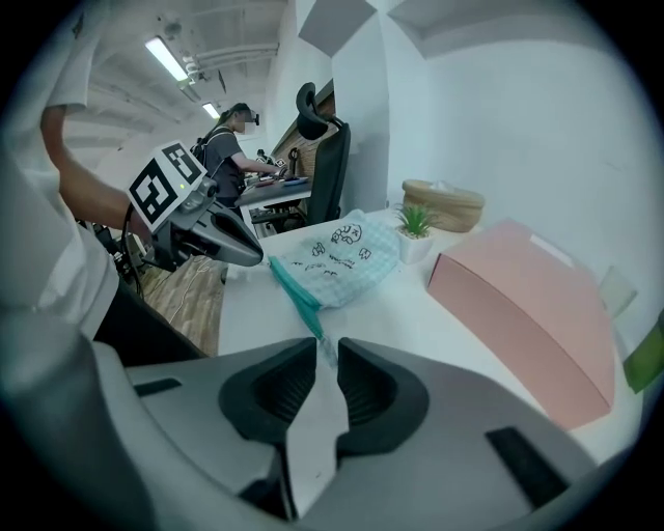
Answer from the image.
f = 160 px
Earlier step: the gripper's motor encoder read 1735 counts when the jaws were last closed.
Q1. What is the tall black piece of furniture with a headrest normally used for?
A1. Sitting at a desk.

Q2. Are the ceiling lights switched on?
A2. Yes, they are lit.

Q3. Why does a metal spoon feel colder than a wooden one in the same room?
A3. Metal conducts heat away from your hand faster than wood does.

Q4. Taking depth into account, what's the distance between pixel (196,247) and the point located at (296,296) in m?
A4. It comes to 0.144m.

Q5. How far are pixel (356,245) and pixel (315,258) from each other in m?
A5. roughly 0.065m

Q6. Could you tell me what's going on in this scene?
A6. A gripper points at a white table holding a light blue patterned fabric item, a small potted plant, a woven basket and a pink box. Someone on the left holds another gripper with a black-and-white marker on it. Farther back, a person in a cap stands at another desk.

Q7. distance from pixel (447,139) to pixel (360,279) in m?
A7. Looks like 0.599m.

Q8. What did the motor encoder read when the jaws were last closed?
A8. It read 1735 counts.

